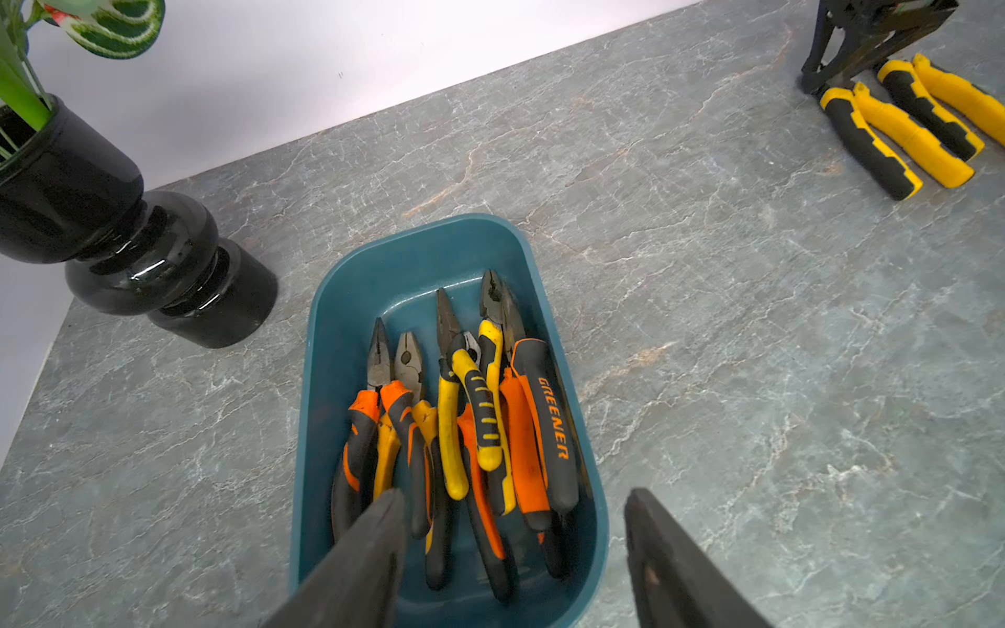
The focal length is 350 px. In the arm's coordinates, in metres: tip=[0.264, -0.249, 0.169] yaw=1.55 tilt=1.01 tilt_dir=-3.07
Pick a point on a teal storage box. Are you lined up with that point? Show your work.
Teal storage box: pixel (385, 280)
Spot straight below the gripper: (536, 520)
Gap right in the picture ≈ -0.120 m
Gap up in the picture ≈ 0.166 m
Picture right, in the arm's axes = (cos(yaw), sin(yaw)) = (cos(1.55), sin(1.55)) = (0.021, 1.000)
Picture up, in the arm's axes = (-sin(yaw), cos(yaw)) = (-1.000, 0.021)
Move = gap right * picture right + gap up * picture up = -0.120 * (0.021, 1.000) + 0.166 * (-1.000, 0.021) = (-0.169, -0.117) m
Target = tip + move = (0.264, -0.249) + (-0.169, -0.117) = (0.095, -0.366) m
Distance to move = sqrt((-0.169)^2 + (-0.117)^2) = 0.206 m
Lined up (within 0.02 m)? 0.206 >= 0.02, so no
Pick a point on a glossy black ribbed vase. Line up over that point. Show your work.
Glossy black ribbed vase: pixel (141, 247)
Spot straight below the gripper: (536, 520)
Gap right in the picture ≈ -0.277 m
Gap up in the picture ≈ 0.163 m
Picture right, in the arm's axes = (cos(yaw), sin(yaw)) = (cos(1.55), sin(1.55)) = (0.021, 1.000)
Picture up, in the arm's axes = (-sin(yaw), cos(yaw)) = (-1.000, 0.021)
Move = gap right * picture right + gap up * picture up = -0.277 * (0.021, 1.000) + 0.163 * (-1.000, 0.021) = (-0.169, -0.274) m
Target = tip + move = (0.264, -0.249) + (-0.169, -0.274) = (0.095, -0.523) m
Distance to move = sqrt((-0.169)^2 + (-0.274)^2) = 0.322 m
Already lined up (within 0.02 m)? 0.322 >= 0.02, so no
